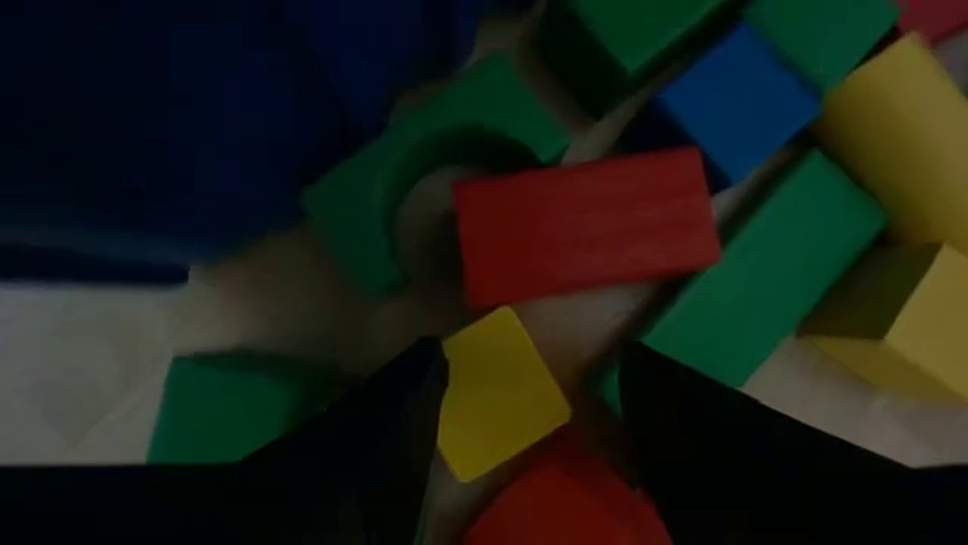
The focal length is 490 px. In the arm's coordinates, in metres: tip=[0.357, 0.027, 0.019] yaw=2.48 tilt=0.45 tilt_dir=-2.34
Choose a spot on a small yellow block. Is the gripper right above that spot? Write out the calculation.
Small yellow block: pixel (496, 391)
Spot straight below the gripper: (532, 362)
Gap right in the image ≈ -0.009 m
Gap up in the image ≈ -0.005 m
Image right, in the arm's axes = (cos(yaw), sin(yaw)) = (cos(2.48), sin(2.48)) = (-0.789, 0.614)
Image up, in the arm's axes = (-sin(yaw), cos(yaw)) = (-0.614, -0.789)
Move = gap right × image right + gap up × image up = -0.009 × (-0.789, 0.614) + (-0.005) × (-0.614, -0.789) = (0.010, -0.002) m
Target = tip + move = (0.357, 0.027) + (0.010, -0.002) = (0.367, 0.025) m
Length of the move = √(0.010² + (-0.002)²) = 0.010 m
Lined up (within 0.02 m)? 0.010 < 0.02, so yes
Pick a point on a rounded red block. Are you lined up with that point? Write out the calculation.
Rounded red block: pixel (560, 500)
Spot straight below the gripper: (532, 362)
Gap right in the image ≈ 0.008 m
Gap up in the image ≈ -0.034 m
Image right, in the arm's axes = (cos(yaw), sin(yaw)) = (cos(2.48), sin(2.48)) = (-0.789, 0.614)
Image up, in the arm's axes = (-sin(yaw), cos(yaw)) = (-0.614, -0.789)
Move = gap right × image right + gap up × image up = 0.008 × (-0.789, 0.614) + (-0.034) × (-0.614, -0.789) = (0.015, 0.032) m
Target = tip + move = (0.357, 0.027) + (0.015, 0.032) = (0.372, 0.059) m
Length of the move = √(0.015² + 0.032²) = 0.035 m
Lined up (within 0.02 m)? 0.035 ≥ 0.02, so no
